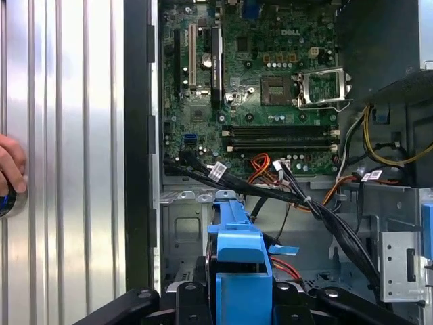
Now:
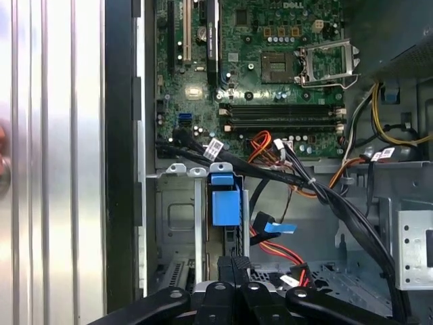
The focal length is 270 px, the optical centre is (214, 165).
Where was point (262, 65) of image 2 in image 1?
[262, 88]
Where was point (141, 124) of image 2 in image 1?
[156, 156]
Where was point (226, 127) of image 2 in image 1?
[228, 148]
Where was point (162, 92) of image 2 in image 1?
[168, 114]
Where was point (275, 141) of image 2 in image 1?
[274, 163]
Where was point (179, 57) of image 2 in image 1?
[185, 81]
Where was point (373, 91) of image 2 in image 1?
[364, 113]
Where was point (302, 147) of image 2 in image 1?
[299, 166]
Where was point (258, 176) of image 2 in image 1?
[257, 195]
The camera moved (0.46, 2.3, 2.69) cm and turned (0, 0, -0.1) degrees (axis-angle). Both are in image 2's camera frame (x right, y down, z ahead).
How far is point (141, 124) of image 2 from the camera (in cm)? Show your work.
In image 1: (156, 156)
Lens distortion: small
Without the rotation = (156, 156) rotated by (0, 0, 0.1) degrees = (156, 156)
Shift in y = 156 - 124 = 32 px
Pixels from centre = 156 - 165 = -9 px
Depth = (focal length * move down - pixels from centre * move ahead) / shift = (270 * 2.3 - (-9) * 2.69) / 32 = (621 - (-24.21)) / 32 = 645.21 / 32 = 20.2 cm
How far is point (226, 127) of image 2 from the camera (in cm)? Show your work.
In image 1: (228, 148)
Lens distortion: small
Without the rotation = (228, 148) rotated by (0, 0, 0.1) degrees = (228, 148)
Shift in y = 148 - 127 = 21 px
Pixels from centre = 148 - 165 = -17 px
Depth = (focal length * move down - pixels from centre * move ahead) / shift = (270 * 2.3 - (-17) * 2.69) / 21 = (621 - (-45.73)) / 21 = 666.73 / 21 = 31.7 cm
